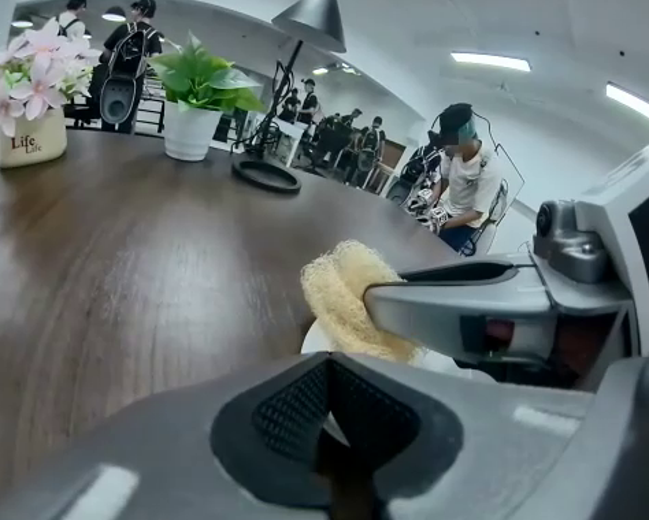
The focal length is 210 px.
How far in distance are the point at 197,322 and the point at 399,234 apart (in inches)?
16.24

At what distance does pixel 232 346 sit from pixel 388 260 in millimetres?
247

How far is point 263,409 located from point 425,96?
487.8 cm

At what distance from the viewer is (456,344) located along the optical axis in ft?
0.27

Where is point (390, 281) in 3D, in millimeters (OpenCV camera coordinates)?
(44, 14, 133)

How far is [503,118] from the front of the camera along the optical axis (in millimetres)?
2351

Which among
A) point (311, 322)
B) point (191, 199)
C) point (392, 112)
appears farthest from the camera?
point (392, 112)

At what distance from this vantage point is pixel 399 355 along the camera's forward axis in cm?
12.2

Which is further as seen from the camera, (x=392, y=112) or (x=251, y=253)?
(x=392, y=112)

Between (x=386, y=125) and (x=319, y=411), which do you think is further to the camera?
(x=386, y=125)

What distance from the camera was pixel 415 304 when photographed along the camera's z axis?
9.7 centimetres

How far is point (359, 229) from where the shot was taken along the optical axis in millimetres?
359

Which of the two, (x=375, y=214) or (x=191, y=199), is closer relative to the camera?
(x=191, y=199)

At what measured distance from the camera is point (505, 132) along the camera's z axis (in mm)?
2354

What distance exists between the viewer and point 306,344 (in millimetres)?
136

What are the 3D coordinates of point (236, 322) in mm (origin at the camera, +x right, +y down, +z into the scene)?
(-58, 41, 128)

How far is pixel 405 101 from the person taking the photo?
3141 millimetres

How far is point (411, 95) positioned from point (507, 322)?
4611 millimetres

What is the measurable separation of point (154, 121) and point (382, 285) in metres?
3.74

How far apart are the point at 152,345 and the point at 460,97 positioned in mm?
4947

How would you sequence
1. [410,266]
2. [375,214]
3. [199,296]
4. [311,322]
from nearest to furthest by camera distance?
[199,296], [311,322], [410,266], [375,214]

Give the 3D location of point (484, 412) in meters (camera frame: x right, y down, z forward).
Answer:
(0.046, 0.045, 0.043)

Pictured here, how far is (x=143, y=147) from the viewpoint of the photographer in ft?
0.93
